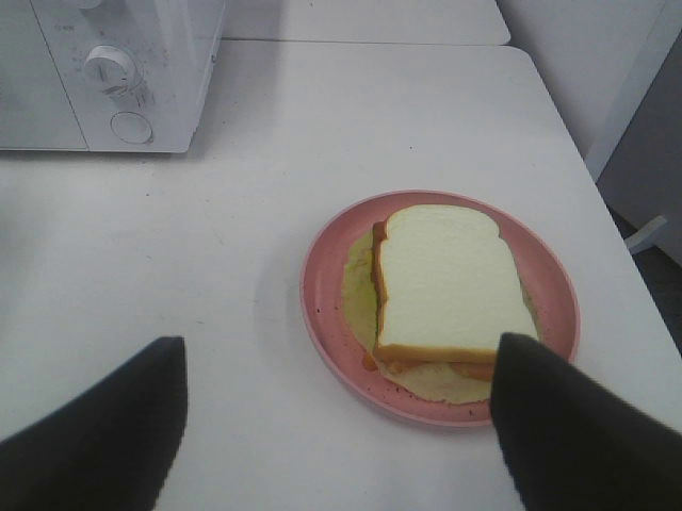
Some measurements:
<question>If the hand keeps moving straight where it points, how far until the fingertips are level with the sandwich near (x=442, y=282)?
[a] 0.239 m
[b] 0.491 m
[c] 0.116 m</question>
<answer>a</answer>
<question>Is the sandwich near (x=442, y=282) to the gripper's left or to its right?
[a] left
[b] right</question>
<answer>b</answer>
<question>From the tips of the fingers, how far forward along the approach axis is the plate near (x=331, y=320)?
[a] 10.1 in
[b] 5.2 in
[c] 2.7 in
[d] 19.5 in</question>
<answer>a</answer>
